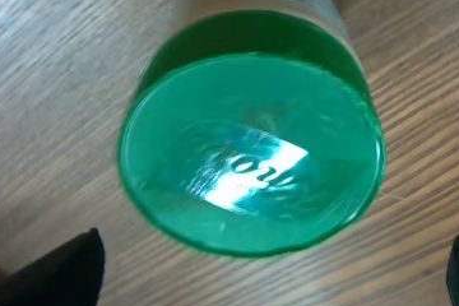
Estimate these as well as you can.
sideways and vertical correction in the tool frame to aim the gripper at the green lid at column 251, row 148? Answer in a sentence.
To line the gripper up with the green lid at column 251, row 148 in its own frame, it should move 0.5 cm to the left and 2.1 cm up.
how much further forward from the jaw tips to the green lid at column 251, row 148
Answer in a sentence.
Along where the gripper points, the separation between its tips and the green lid at column 251, row 148 is 1.2 cm.
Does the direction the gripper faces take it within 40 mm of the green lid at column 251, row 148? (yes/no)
Yes.
